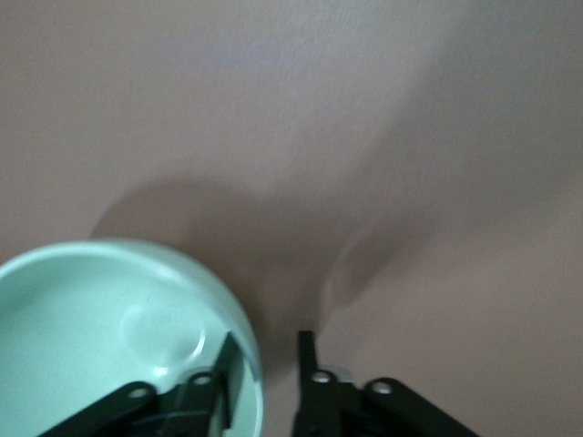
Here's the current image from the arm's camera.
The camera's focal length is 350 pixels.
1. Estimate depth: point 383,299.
0.188 metres
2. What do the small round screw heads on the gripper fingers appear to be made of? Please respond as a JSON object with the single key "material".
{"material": "metal"}
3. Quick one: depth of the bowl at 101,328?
0.183 metres
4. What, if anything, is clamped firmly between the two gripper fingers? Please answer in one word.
Nothing
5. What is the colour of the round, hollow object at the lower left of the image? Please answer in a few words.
Pale mint green
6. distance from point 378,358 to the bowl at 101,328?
0.150 metres
